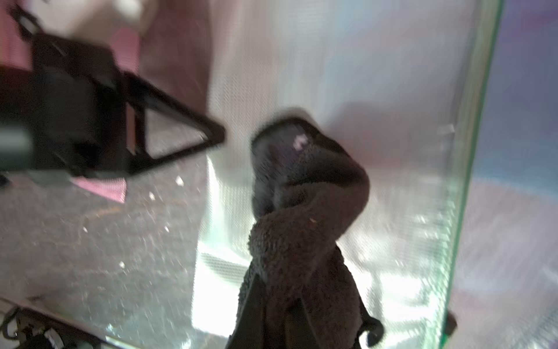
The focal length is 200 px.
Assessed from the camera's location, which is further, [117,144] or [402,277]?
[402,277]

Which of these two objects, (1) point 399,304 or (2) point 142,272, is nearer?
(1) point 399,304

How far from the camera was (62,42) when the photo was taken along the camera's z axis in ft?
0.30

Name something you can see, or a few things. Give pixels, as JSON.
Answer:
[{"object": "dark fleecy cloth", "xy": [301, 205]}]

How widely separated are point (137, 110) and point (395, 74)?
195 mm

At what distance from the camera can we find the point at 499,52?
0.457ft

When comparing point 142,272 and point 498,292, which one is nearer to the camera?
point 498,292

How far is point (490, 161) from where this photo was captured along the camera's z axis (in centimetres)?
14.8

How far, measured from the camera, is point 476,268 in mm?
158

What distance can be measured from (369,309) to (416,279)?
5.1 cm

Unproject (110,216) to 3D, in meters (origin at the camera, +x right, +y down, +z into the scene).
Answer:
(-0.237, 0.057, 0.279)

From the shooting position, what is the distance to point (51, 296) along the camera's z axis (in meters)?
0.34

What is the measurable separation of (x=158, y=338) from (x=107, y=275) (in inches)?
4.56

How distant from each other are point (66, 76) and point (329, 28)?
180 millimetres

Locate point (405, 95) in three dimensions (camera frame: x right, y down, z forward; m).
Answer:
(0.105, -0.058, 0.158)

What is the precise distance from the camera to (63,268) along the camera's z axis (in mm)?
326

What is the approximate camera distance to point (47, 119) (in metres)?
0.09

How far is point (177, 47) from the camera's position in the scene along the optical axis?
0.22 meters
